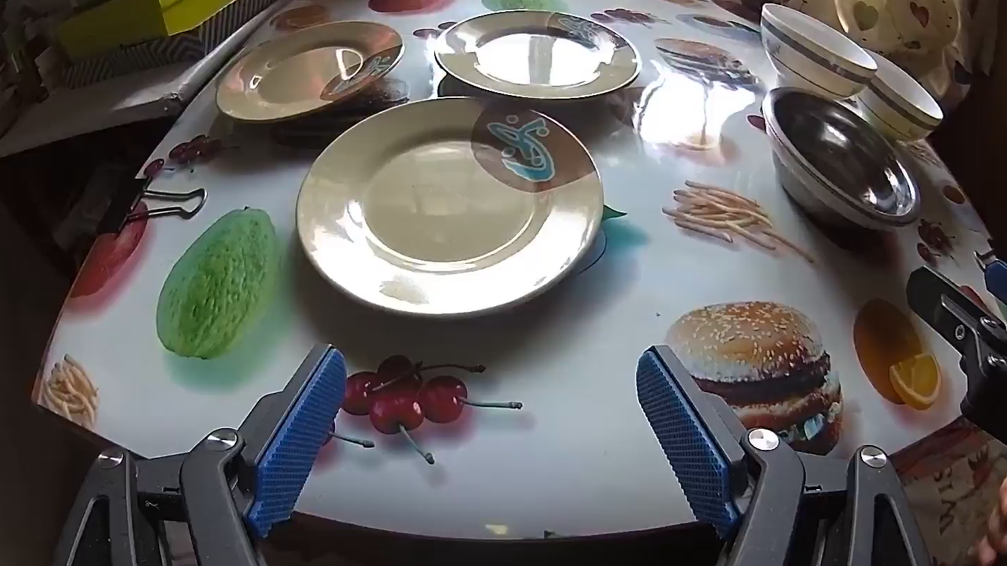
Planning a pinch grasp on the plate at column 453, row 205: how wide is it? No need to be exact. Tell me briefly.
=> Somewhere near 145 millimetres.
